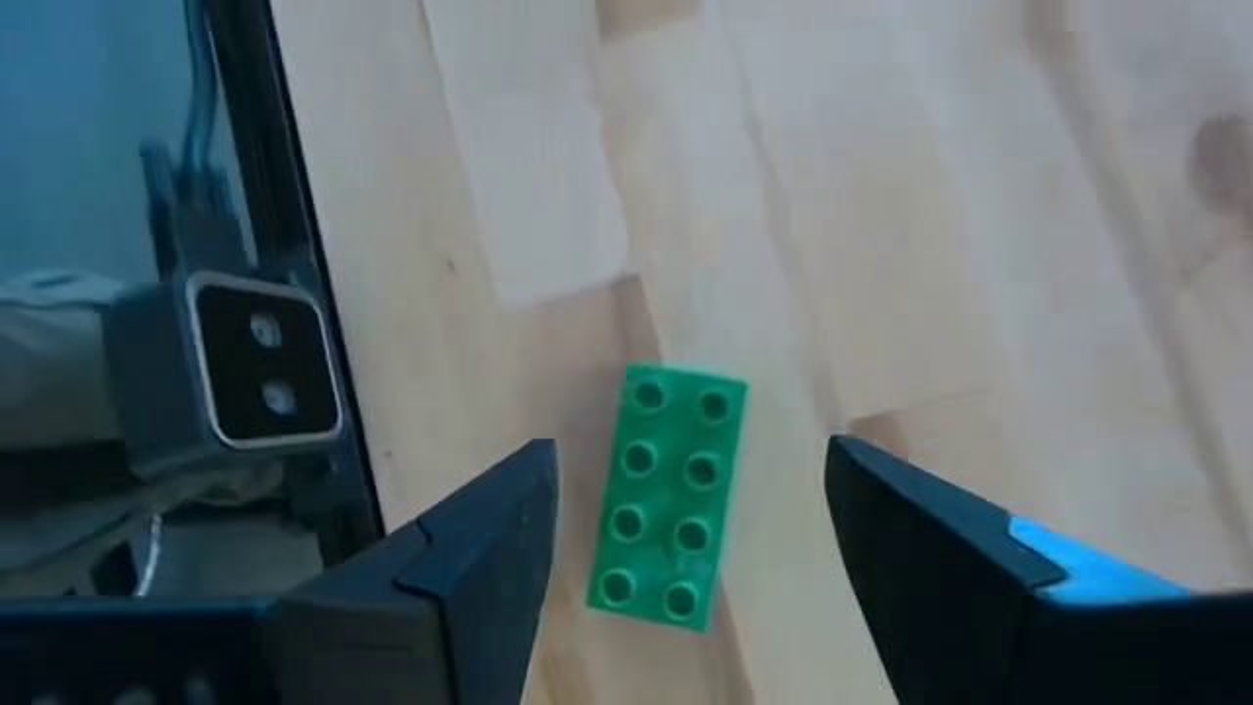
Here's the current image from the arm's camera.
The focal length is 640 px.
**Not the length, the width: how wide is the small green studded plastic brick?**
31 mm.

**how long is the small green studded plastic brick**
64 mm.

**Distance, the wooden worktop at x=940, y=234 to the small green studded plastic brick at x=666, y=496?**
104 mm.

